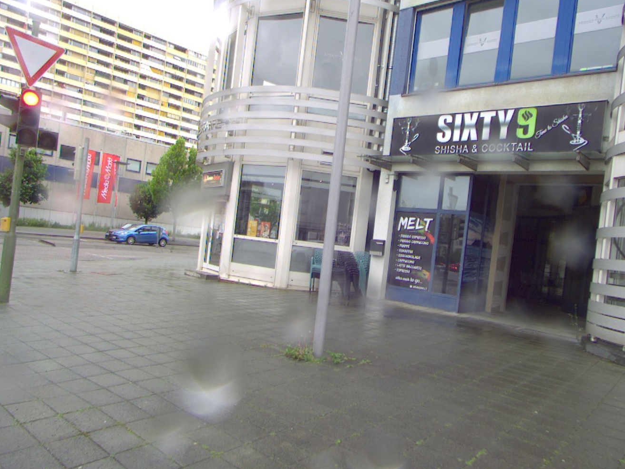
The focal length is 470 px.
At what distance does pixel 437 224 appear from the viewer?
1104cm

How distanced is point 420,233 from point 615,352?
5.08m

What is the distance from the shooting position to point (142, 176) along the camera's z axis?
190ft

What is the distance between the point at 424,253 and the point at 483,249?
142cm

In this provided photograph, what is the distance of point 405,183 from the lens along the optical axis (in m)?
11.7

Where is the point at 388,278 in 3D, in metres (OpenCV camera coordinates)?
(1.90, 1.06, 11.74)

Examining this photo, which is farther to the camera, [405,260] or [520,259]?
[520,259]

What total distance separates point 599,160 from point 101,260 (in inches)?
644

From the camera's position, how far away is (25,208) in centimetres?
5014

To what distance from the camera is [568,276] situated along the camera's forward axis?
47.0 feet

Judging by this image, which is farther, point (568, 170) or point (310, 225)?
point (310, 225)

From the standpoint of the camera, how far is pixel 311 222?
12.5 metres

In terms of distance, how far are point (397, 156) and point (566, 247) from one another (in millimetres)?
8931

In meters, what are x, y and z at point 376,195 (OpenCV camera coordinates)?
(1.74, -1.02, 12.83)

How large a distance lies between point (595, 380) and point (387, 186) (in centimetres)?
683

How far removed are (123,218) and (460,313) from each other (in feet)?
174

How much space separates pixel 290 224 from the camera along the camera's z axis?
12459mm

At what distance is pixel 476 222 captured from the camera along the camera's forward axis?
1083 cm

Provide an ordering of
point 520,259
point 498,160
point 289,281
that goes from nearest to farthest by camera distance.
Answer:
point 498,160, point 289,281, point 520,259

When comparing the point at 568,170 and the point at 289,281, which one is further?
the point at 289,281

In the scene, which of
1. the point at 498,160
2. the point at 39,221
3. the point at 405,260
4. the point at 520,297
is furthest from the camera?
the point at 39,221

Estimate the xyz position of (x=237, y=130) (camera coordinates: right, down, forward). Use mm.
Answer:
(-2013, -2675, 12713)

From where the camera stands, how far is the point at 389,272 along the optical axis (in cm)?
1174
